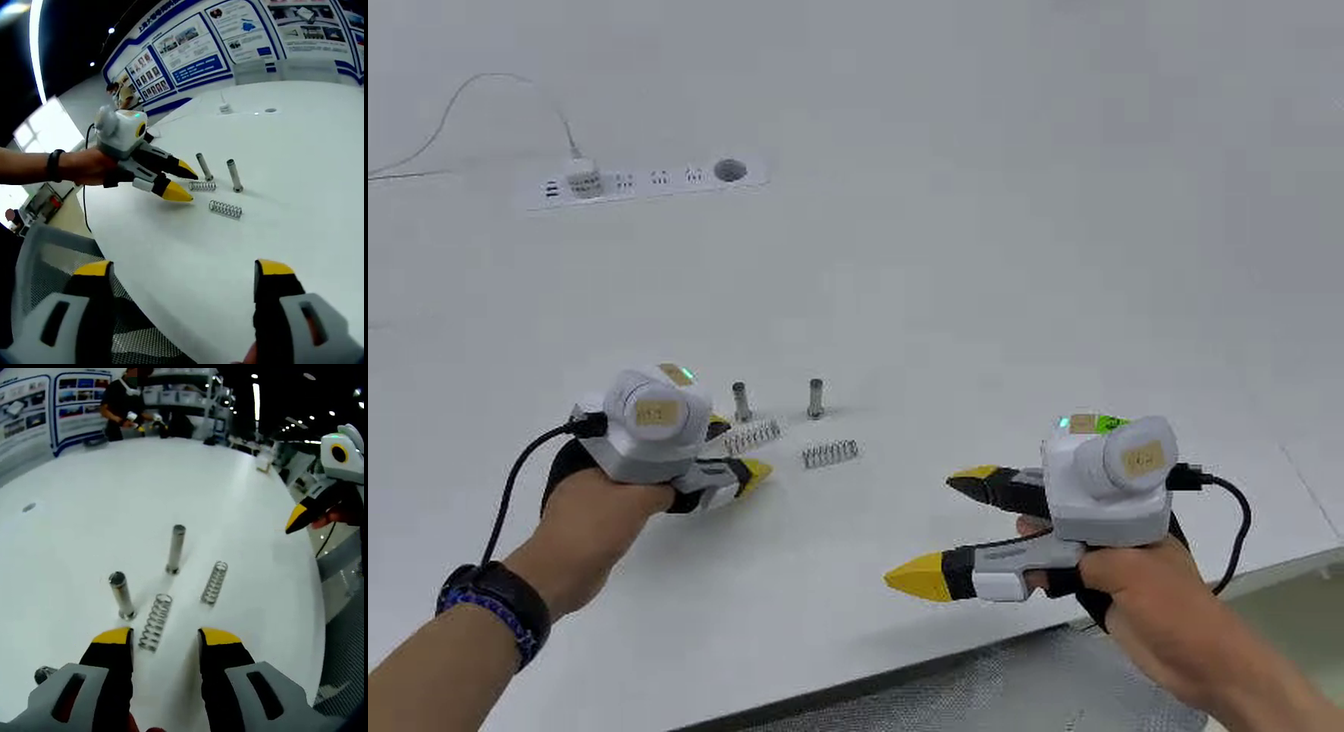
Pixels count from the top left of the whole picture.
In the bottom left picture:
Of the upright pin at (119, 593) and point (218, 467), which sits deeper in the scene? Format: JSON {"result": "point (218, 467)"}
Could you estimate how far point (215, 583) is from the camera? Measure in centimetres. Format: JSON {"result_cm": 16.2}
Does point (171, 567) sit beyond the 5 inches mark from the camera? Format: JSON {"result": true}
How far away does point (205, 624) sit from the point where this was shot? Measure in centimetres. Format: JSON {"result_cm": 13.7}
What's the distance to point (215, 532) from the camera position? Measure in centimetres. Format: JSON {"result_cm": 23.7}
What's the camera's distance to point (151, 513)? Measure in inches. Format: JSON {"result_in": 9.9}
